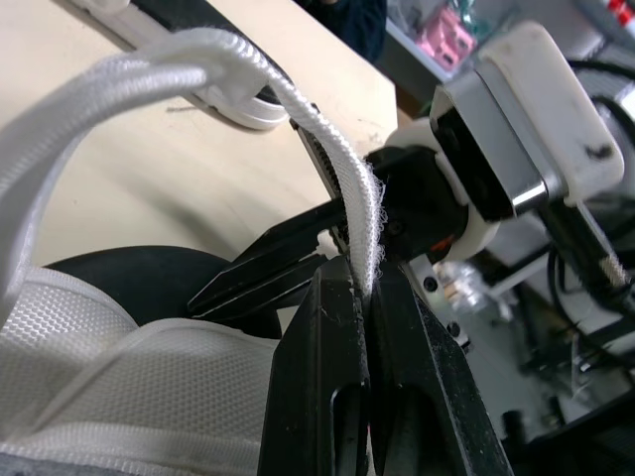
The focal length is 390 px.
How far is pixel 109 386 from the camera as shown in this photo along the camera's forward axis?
3.79 inches

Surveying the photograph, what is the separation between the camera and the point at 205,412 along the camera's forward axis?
0.095m

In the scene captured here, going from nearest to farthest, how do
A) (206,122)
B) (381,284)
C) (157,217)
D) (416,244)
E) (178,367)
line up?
1. (381,284)
2. (178,367)
3. (416,244)
4. (157,217)
5. (206,122)

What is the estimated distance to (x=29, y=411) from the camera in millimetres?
92

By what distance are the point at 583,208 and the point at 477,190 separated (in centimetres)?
2.9

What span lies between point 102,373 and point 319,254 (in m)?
0.080

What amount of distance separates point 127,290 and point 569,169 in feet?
0.458

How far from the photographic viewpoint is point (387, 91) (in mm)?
573

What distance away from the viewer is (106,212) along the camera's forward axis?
0.173 meters

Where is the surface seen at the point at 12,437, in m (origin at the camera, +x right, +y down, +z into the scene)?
(-0.068, 0.044, 0.085)

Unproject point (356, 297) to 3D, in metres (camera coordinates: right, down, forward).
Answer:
(0.007, 0.011, 0.074)

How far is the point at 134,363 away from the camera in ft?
0.333

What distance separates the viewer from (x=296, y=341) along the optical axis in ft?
0.216

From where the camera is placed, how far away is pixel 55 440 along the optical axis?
83 mm

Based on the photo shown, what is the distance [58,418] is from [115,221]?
0.101 meters

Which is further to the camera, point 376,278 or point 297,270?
point 297,270

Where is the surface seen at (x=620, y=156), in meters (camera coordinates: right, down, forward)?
(0.074, -0.020, 0.095)

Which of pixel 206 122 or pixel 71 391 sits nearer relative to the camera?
pixel 71 391

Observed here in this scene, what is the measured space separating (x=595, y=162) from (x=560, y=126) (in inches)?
0.48

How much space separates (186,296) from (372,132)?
1.106 feet

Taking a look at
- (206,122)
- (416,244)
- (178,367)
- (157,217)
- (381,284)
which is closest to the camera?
(381,284)

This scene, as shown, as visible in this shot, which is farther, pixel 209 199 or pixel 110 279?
pixel 209 199

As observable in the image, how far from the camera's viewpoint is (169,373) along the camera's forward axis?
101 millimetres
